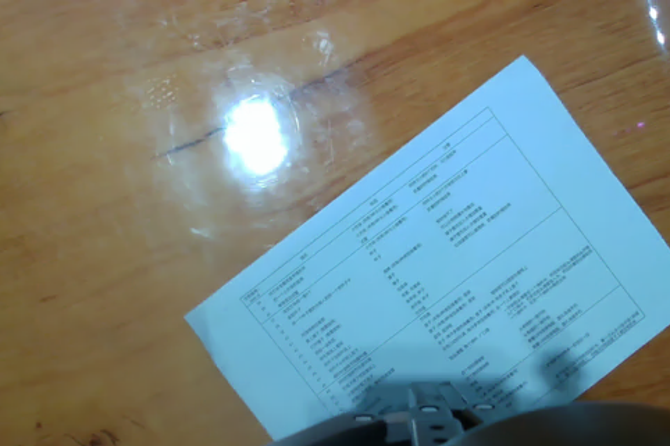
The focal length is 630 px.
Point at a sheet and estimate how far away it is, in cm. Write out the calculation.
Location: (485, 275)
Edge pixels: (275, 437), (613, 176)
Size in the image = √((613 − 275)² + (437 − 176)²) = 427 px
Actual size ≈ 29.5 cm
Distance from the camera = focal length × actual size ÷ size in the image = 630 × 29.5 ÷ 427 = 43.5 cm
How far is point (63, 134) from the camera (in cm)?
42.5
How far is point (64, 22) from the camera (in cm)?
42.3
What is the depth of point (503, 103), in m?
0.434
